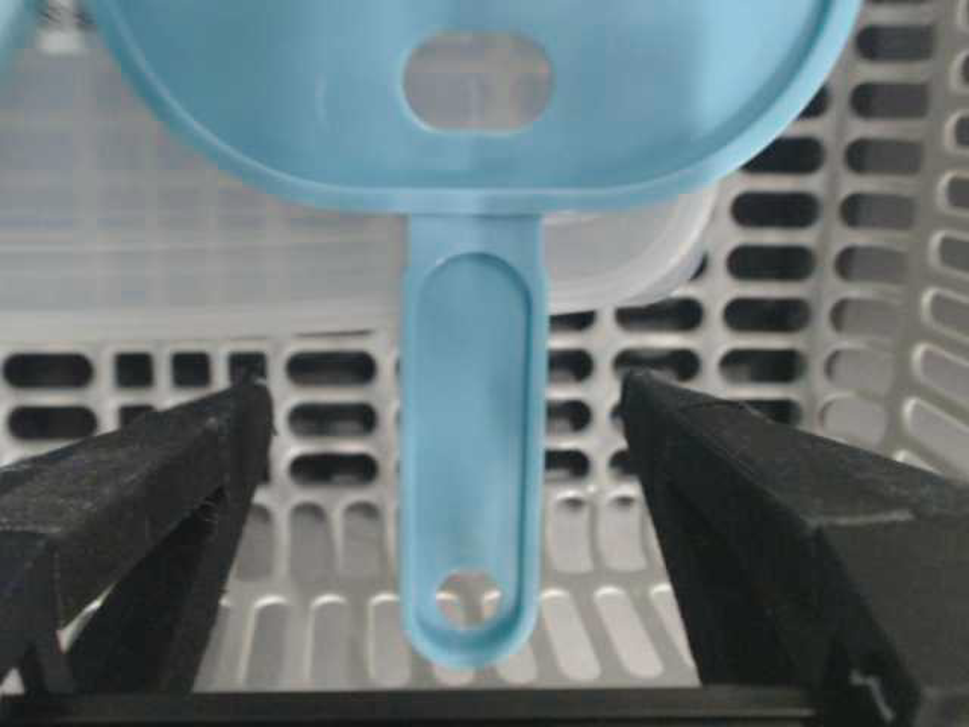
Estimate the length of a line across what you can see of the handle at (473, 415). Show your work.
Actual size ~ 7.8 cm
Edge pixels: (470, 667), (477, 217)
Size in the image = sqrt((477 - 470)**2 + (667 - 217)**2) = 450 px
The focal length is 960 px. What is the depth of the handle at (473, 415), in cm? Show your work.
Depth = focal length * actual size / size in the image = 960 * 7.8 / 450 = 16.6 cm
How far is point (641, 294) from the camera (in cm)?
16.5
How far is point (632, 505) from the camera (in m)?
0.258
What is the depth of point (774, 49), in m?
0.150
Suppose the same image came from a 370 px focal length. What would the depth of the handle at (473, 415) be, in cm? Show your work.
Depth = focal length * actual size / size in the image = 370 * 7.8 / 450 = 6.4 cm
